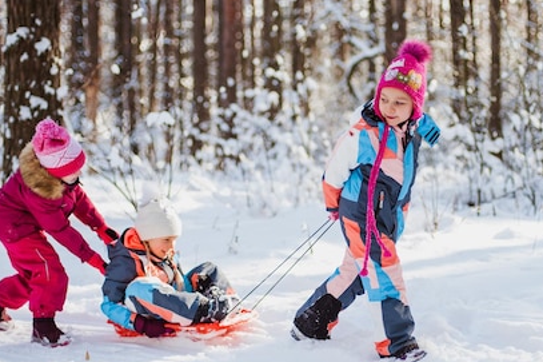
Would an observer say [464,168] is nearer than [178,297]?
No

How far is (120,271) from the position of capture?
140 inches

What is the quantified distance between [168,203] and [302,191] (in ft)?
13.7

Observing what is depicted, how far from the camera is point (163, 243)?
3.64 m

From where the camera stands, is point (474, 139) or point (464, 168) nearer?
point (474, 139)

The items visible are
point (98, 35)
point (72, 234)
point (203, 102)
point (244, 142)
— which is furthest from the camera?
point (98, 35)

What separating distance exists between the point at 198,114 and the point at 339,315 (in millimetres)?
8937

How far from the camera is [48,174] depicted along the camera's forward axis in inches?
139

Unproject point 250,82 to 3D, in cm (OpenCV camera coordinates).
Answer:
(-49, -229, 1470)

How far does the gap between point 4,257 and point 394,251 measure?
3402 millimetres

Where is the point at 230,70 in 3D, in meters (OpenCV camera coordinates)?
(-0.80, -2.16, 12.35)

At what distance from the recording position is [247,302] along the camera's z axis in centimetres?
399

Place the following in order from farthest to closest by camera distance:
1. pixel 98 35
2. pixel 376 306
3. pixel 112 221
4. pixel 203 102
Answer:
pixel 98 35 → pixel 203 102 → pixel 112 221 → pixel 376 306

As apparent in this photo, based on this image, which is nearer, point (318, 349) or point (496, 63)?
point (318, 349)

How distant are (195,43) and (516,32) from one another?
34.0ft

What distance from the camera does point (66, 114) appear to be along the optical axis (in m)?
6.45

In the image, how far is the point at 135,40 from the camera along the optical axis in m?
15.1

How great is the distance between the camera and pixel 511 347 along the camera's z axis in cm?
291

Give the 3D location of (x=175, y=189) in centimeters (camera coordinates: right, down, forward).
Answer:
(-117, 10, 791)

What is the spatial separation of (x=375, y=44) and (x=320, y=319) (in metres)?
10.3

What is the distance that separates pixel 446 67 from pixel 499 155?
938 centimetres

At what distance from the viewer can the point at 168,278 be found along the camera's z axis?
3692 mm

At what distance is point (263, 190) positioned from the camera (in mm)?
7390
